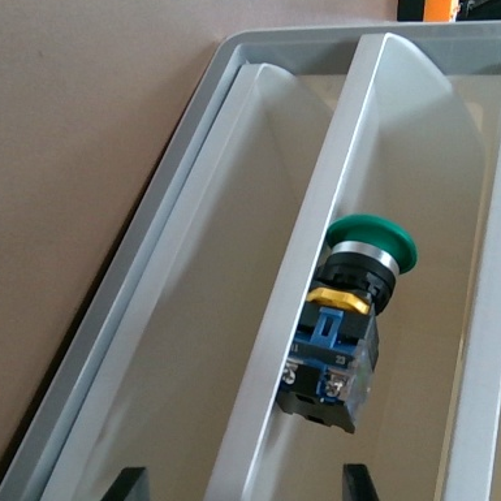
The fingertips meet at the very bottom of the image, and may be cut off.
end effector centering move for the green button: 46 millimeters to the right / 85 millimeters up
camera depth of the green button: 189 millimeters
